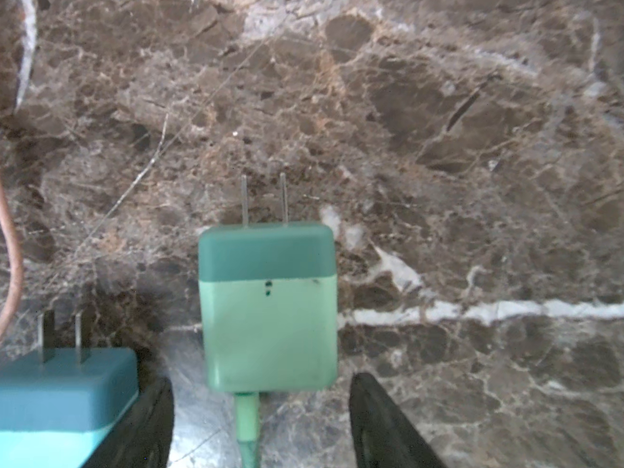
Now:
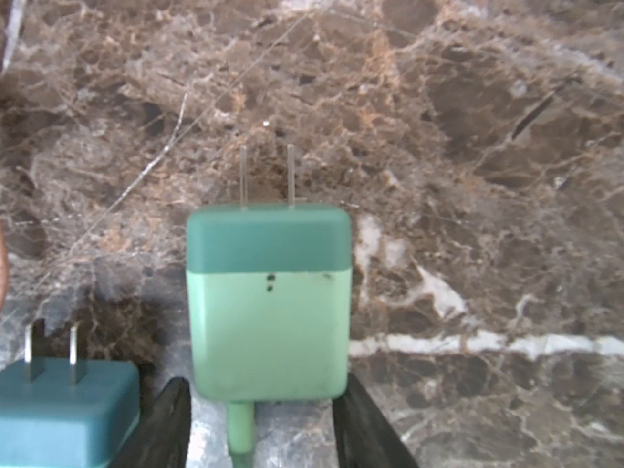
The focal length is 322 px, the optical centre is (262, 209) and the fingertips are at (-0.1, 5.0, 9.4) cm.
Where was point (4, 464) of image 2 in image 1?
[22, 430]
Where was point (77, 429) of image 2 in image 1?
[82, 398]
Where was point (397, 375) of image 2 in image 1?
[365, 347]
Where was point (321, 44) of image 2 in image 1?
[277, 64]
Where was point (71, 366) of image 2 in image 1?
[77, 347]
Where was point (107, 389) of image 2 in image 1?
[109, 366]
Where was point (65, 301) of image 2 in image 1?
[72, 297]
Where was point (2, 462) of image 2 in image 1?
[20, 429]
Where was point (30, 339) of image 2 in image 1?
[41, 330]
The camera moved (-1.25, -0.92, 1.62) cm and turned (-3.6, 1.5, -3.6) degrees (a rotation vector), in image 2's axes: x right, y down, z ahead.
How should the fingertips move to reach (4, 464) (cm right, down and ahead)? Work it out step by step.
Same point in image 1: (22, 430)
Lens distortion: small
With the camera's turn undone = (22, 430) rotated by (3.6, -1.5, 3.6) degrees = (6, 390)
Parallax in y = 390 − 464 = -74 px
Pixels from centre = 390 − 209 = 181 px
Depth = (focal length × move down − pixels from centre × move ahead) / parallax = (322 × (-0.92) − 181 × 1.62) / (-74) = (-296.24 − 293.22) / (-74) = -589.46 / (-74) = 8.0 cm
Right of the camera ≈ -6.4 cm
Down from the camera ≈ 5.9 cm
Offset = (right, down, depth) − fingertips = (-6.4, 5.9, 8.0) − (-0.1, 5.0, 9.4) = (-6.3, 0.9, -1.4) cm
Would closing now pinch that exact spot? no
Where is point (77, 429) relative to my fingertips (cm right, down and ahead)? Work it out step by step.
Same point in image 1: (82, 398)
Lens distortion: small
With the camera's turn undone = (82, 398) rotated by (3.6, -1.5, 3.6) degrees = (66, 363)
Parallax in y = 363 − 429 = -66 px
Pixels from centre = 363 − 209 = 154 px
Depth = (focal length × move down − pixels from centre × move ahead) / parallax = (322 × (-0.92) − 154 × 1.62) / (-66) = (-296.24 − 249.48) / (-66) = -545.72 / (-66) = 8.3 cm
Right of the camera ≈ -4.8 cm
Down from the camera ≈ 5.3 cm
Offset = (right, down, depth) − fingertips = (-4.8, 5.3, 8.3) − (-0.1, 5.0, 9.4) = (-4.7, 0.3, -1.1) cm
Would closing now pinch that exact spot? maybe
